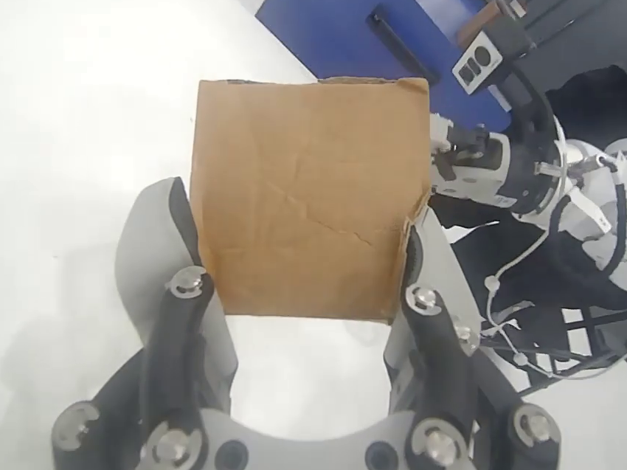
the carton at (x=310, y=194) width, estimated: 3.1 inches
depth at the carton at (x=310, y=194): 4.6 inches
